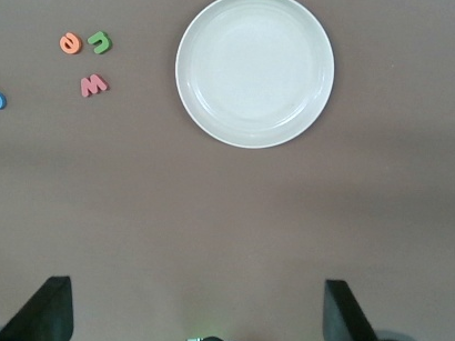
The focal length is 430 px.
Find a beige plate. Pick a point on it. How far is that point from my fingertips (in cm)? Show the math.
Where the fingertips would meet: pixel (202, 289), depth ≈ 16.4 cm
Beige plate: pixel (255, 69), depth ≈ 55.7 cm
Ahead = object depth - fingertip depth = 55.7 - 16.4 = 39.3 cm
Right of the fingertips ≈ 4.4 cm
Down from the fingertips ≈ -14.2 cm
Straight-line distance = sqrt(ahead^2 + right^2 + down^2) = sqrt(39.3^2 + 4.4^2 + (-14.2)^2) = 42.0 cm
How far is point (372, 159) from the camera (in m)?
0.58
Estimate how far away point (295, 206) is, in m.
0.61
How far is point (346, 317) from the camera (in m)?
0.12
